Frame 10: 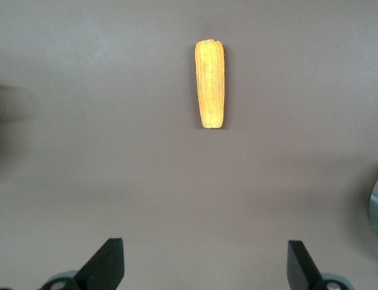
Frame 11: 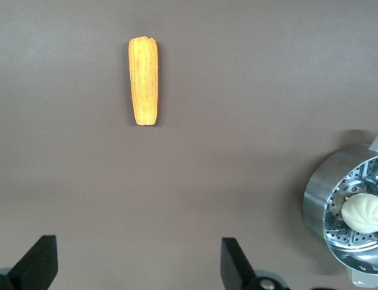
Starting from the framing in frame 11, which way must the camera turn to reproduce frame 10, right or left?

left

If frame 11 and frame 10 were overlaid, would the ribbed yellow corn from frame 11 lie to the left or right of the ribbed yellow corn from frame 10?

left

